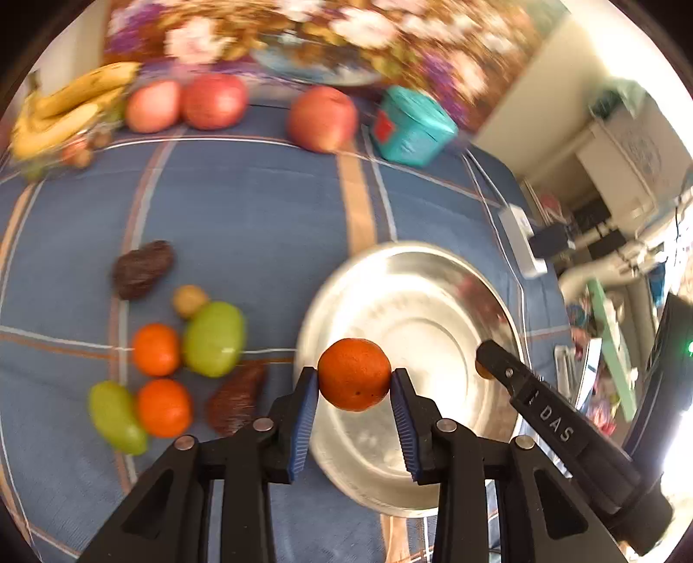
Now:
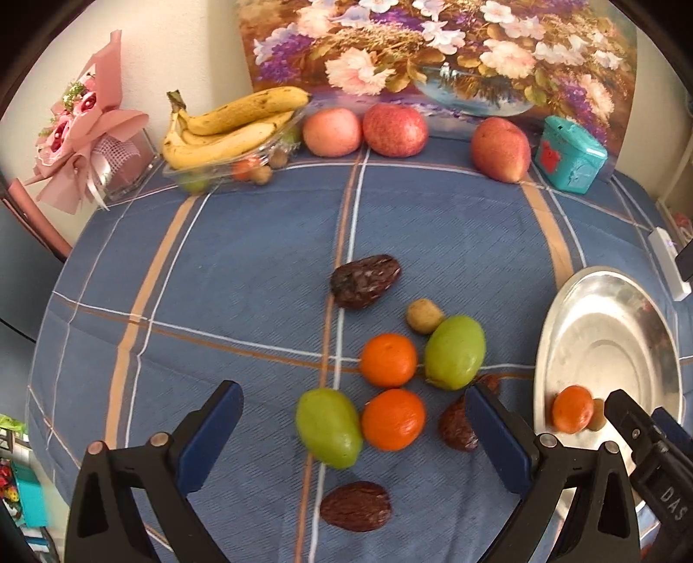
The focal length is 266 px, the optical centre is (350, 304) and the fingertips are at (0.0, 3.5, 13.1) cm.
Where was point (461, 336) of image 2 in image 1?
[211, 324]
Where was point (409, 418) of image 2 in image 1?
[172, 407]
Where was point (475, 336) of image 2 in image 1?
[228, 323]
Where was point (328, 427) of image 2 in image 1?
[113, 417]
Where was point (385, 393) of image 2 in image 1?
[151, 384]
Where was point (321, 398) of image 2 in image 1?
[104, 391]
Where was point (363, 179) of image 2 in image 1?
[167, 158]
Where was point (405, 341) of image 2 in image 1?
[167, 330]
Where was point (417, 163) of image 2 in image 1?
[228, 136]
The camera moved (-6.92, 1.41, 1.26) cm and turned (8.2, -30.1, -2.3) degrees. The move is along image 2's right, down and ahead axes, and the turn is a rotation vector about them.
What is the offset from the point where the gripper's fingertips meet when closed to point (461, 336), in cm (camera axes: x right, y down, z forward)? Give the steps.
Same point in image 1: (211, 324)
Lens distortion: too large to triangulate
Depth by eye: about 15.4 cm
Right of the camera: about 6.9 cm
Down from the camera: about 2.0 cm
Offset = (right, down, depth) - fingertips = (6.9, 2.0, 15.4) - (0.0, 3.5, 13.1) = (6.9, -1.5, 2.3) cm
Would the fingertips close on that exact spot? no
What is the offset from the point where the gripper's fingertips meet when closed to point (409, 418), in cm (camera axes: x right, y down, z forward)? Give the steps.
Same point in image 1: (172, 407)
Lens distortion: too large to triangulate
Depth by eye: about 13.9 cm
Right of the camera: about 3.3 cm
Down from the camera: about 6.5 cm
Offset = (right, down, depth) - fingertips = (3.3, 6.5, 13.9) - (0.0, 3.5, 13.1) = (3.3, 3.0, 0.8) cm
Would the fingertips close on that exact spot? no
